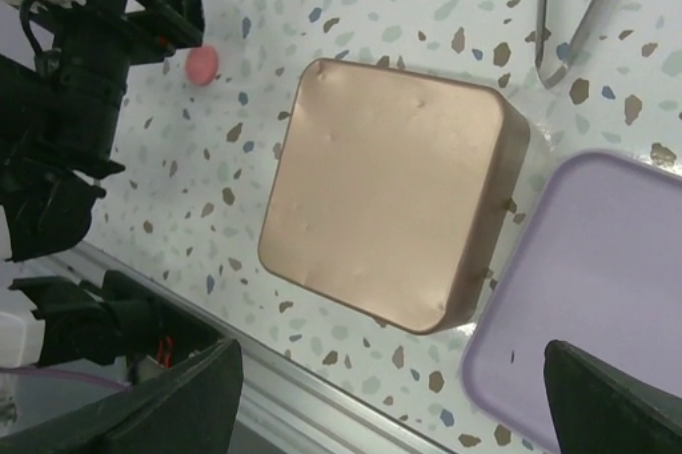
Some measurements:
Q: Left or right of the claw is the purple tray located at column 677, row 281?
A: Right
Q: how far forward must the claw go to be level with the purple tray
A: 15.5 centimetres
